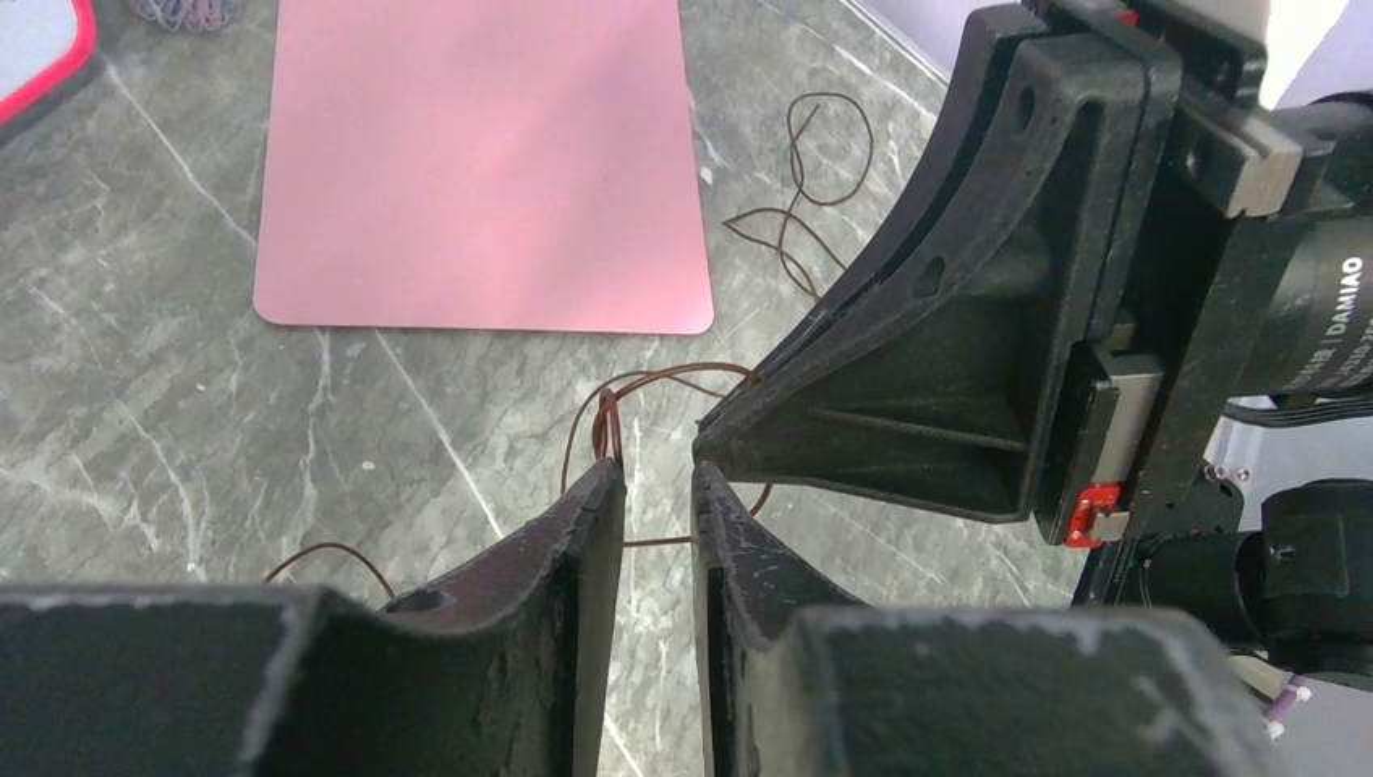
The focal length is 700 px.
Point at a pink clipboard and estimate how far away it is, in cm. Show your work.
Location: (483, 201)
Endpoints: (266, 166), (693, 166)
Size in pixels = 693 − 266 = 427 px
Real size ≈ 21.8 cm
Depth = focal length × real size / size in pixels = 700 × 21.8 / 427 = 35.7 cm
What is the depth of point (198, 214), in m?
0.31
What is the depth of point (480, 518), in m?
0.31
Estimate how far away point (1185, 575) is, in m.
0.38
